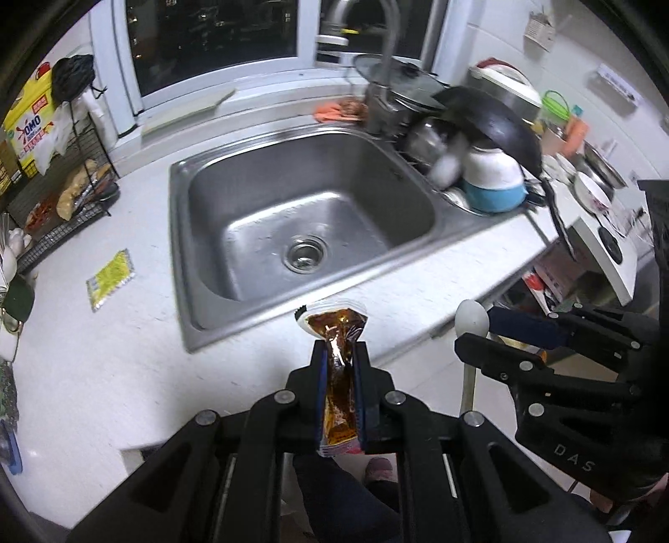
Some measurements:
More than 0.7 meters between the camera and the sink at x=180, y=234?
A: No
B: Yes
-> A: No
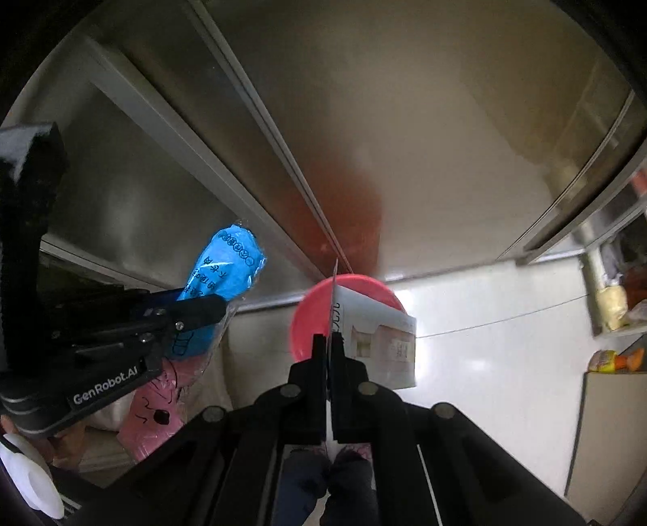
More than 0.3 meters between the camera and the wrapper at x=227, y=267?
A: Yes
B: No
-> B: No
